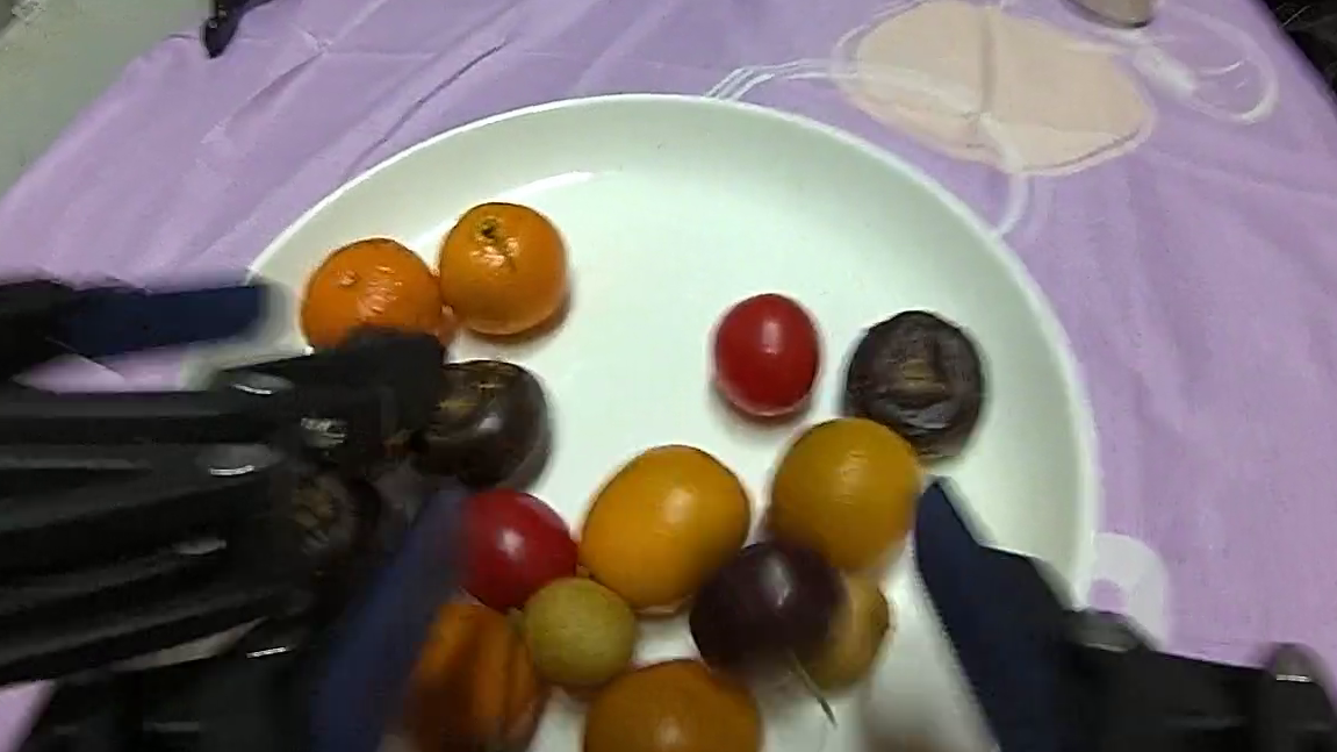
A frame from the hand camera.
Can you estimate how wide the tomato @ (768, 349) actually is? Roughly is fine. Tell me briefly.
Answer: Around 27 mm across.
How much distance lies between the small yellow fruit @ (846, 486) and the white plate @ (684, 208), point to point? Roughly is fine. Tell me briefly.
Answer: Roughly 127 mm.
What is the distance between the camera and the small yellow fruit @ (846, 486)? Roughly is fine. Tell me briefly.
Answer: Maybe 150 mm.
